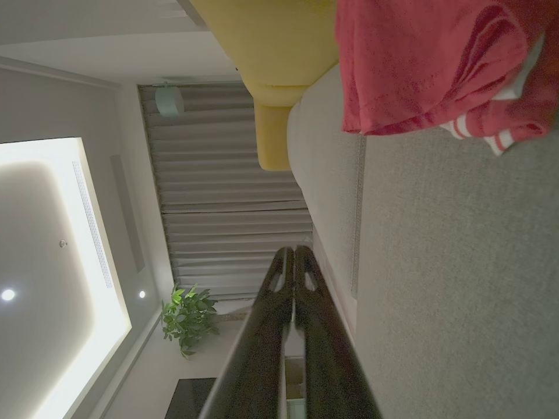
- How far back from the garment at [437, 64] is point [234, 302] along the optical axis?
[A] 8.92 meters [B] 4.07 meters [C] 1.85 meters [D] 19.59 meters
- [B] 4.07 meters
- In this image, is point [368, 347] over 0.1 meters away from the camera?
[A] No [B] Yes
- [B] Yes
- Which sits in front relative to the camera, point [16, 40] or point [43, 234]?
[A] point [16, 40] [B] point [43, 234]
- [A] point [16, 40]
- how about point [224, 337], is it farther than 6.5 meters from the camera
[A] No [B] Yes
- [A] No
- Depth estimate for point [212, 308], please.
[A] 3.43 meters [B] 1.65 meters [C] 7.12 meters
- [A] 3.43 meters
- How far off is point [103, 316] from whoever took this picture?
[A] 4.69 meters [B] 3.08 meters
- [B] 3.08 meters
